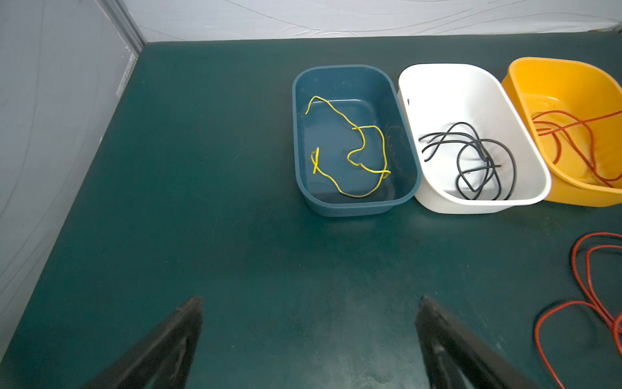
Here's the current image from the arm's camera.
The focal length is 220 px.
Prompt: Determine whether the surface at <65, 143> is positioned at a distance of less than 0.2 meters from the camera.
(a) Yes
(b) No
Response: b

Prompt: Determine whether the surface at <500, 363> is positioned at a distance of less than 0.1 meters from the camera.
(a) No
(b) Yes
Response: b

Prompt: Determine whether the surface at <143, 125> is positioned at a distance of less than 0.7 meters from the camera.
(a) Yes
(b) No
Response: a

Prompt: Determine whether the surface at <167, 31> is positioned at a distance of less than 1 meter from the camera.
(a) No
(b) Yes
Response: b

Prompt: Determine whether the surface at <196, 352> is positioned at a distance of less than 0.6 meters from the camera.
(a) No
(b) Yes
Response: b

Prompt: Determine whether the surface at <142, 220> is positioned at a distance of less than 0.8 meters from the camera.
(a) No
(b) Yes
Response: b

